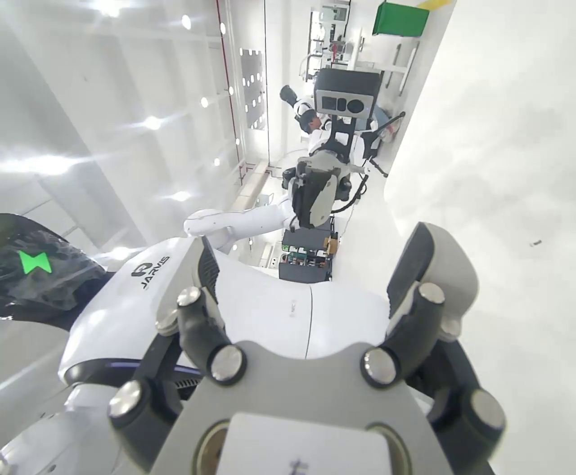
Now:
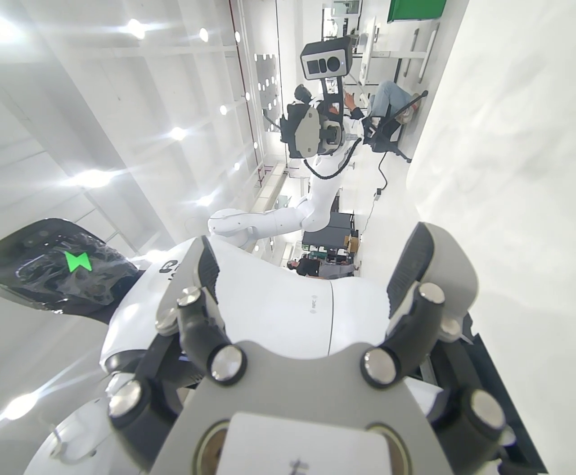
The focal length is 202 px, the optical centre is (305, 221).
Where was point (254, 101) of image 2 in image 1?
[238, 97]
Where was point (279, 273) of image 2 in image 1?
[259, 276]
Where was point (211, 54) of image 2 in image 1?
[193, 43]
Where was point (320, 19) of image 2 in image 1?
[308, 21]
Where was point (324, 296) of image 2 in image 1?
[303, 300]
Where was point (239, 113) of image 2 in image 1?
[221, 107]
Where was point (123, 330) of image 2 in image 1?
[89, 338]
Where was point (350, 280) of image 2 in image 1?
[329, 284]
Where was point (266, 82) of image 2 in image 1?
[251, 78]
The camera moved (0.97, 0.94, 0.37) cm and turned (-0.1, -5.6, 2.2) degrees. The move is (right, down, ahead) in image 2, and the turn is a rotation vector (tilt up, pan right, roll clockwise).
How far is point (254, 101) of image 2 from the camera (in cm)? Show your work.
Same point in image 1: (238, 97)
Lens distortion: small
Without the rotation = (238, 97) rotated by (0.1, 5.6, -2.2) degrees = (255, 102)
Disparity in x = 255 - 254 = 1 px, too small to triangulate
Estimated depth: about 625.8 cm
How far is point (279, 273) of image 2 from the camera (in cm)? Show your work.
Same point in image 1: (259, 276)
Lens distortion: small
Without the rotation = (259, 276) rotated by (0.1, 5.6, -2.2) degrees = (281, 276)
Disparity in y = 276 - 273 = 3 px, too small to triangulate
Estimated depth: about 48.0 cm
